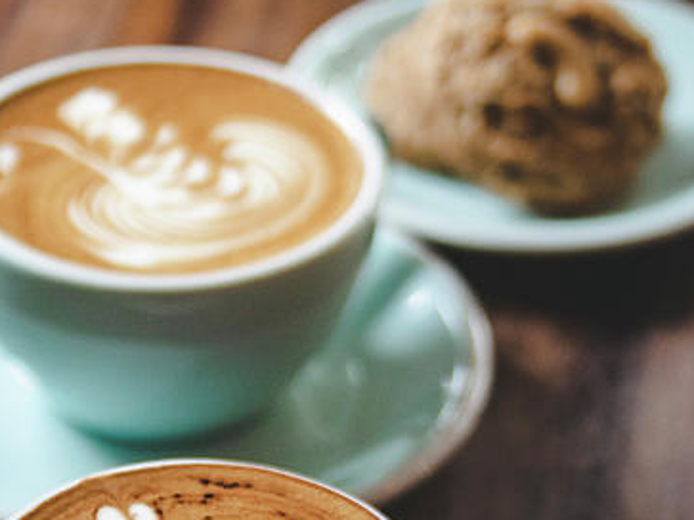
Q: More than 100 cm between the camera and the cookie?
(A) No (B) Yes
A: (A)
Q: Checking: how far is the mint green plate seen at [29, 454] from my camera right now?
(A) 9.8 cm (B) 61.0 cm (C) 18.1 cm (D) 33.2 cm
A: (B)
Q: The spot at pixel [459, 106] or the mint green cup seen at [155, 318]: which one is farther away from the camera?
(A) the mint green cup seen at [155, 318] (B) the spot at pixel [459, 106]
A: (B)
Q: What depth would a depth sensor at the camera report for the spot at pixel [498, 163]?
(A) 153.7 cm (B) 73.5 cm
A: (B)
